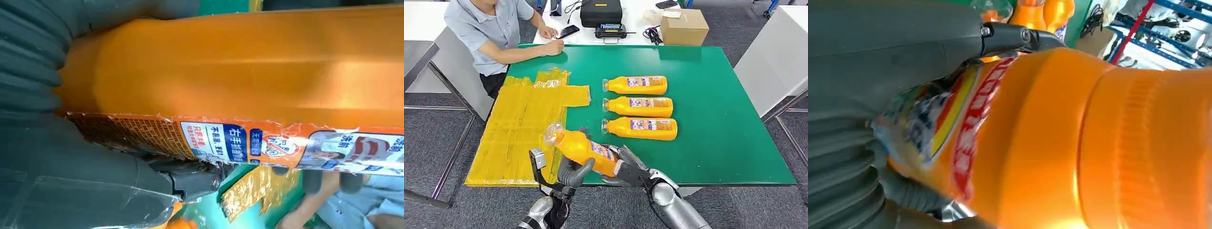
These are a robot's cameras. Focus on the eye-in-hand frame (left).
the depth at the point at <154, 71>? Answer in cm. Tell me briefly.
The camera depth at the point at <154, 71> is 8.4 centimeters.

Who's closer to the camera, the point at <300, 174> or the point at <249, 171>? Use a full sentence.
Between the point at <300, 174> and the point at <249, 171>, the lens is nearest to the point at <249, 171>.

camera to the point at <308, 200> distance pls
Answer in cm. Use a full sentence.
The point at <308, 200> lies at roughly 66.7 centimeters from the camera.

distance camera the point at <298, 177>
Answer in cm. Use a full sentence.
In this image, the depth of the point at <298, 177> is roughly 59.2 centimeters.

